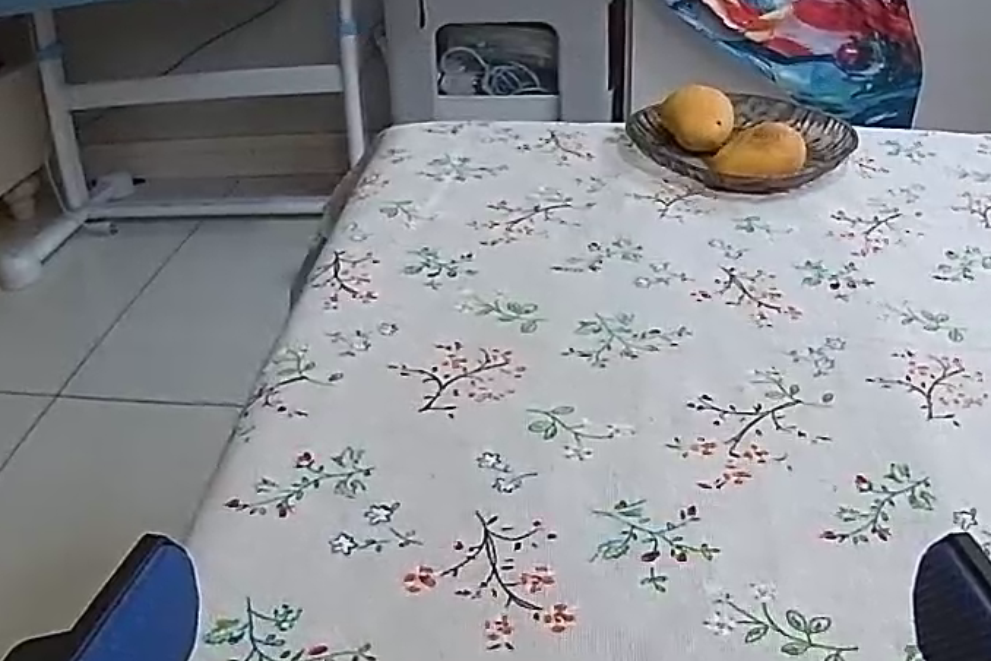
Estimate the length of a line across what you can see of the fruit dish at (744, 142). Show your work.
Actual size ≈ 14.9 cm
Opposite edges: (625, 127), (850, 157)
Size in pixels = √((850 - 625)² + (157 - 127)²) = 227 px
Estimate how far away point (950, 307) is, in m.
0.412
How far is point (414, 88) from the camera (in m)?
1.418
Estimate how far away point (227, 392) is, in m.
1.101
